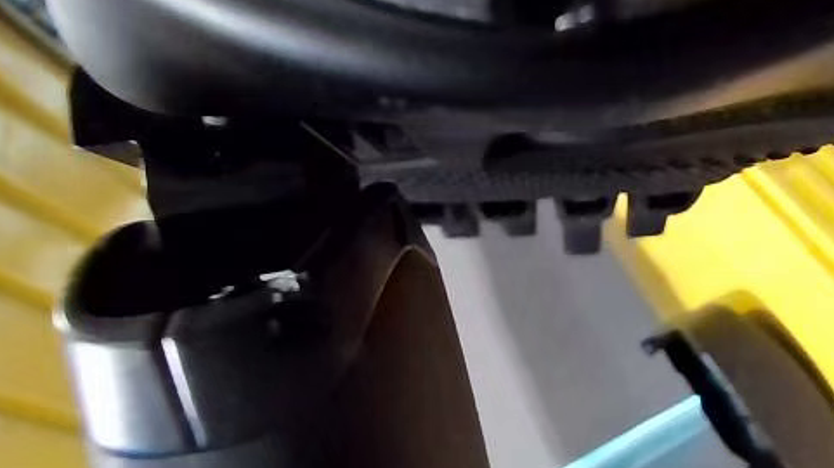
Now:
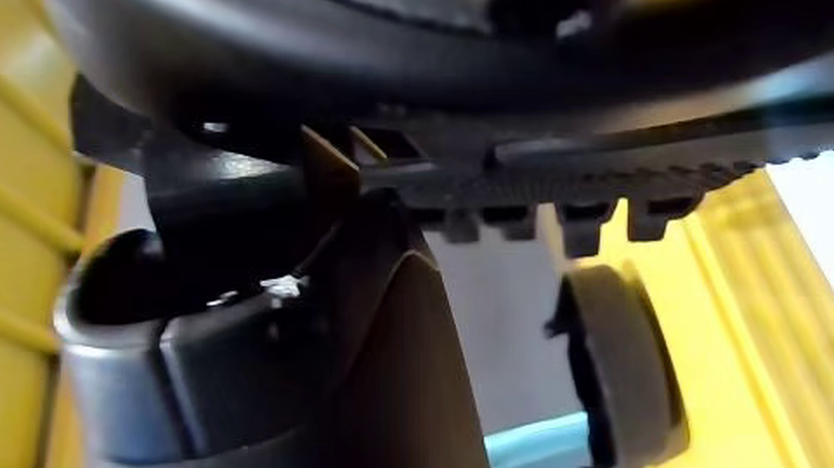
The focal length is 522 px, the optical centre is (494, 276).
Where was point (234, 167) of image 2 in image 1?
moved
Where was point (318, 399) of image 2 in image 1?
on the gripper
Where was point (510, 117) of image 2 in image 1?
on the gripper
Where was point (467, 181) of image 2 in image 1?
on the gripper
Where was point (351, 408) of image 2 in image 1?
on the gripper
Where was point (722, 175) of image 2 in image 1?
on the gripper
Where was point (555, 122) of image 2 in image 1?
on the gripper
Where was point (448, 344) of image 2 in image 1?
on the gripper
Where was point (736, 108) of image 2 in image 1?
on the gripper
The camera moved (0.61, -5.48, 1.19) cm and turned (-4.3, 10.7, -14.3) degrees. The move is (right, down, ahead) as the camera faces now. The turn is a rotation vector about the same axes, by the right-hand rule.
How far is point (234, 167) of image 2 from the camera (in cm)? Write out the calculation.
In image 1: it moved, so can't triangulate
Depth by eye ~ 6.5 cm
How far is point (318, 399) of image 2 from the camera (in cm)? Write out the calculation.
In image 1: it moves with the camera, so can't triangulate
Depth by eye ~ 5.0 cm
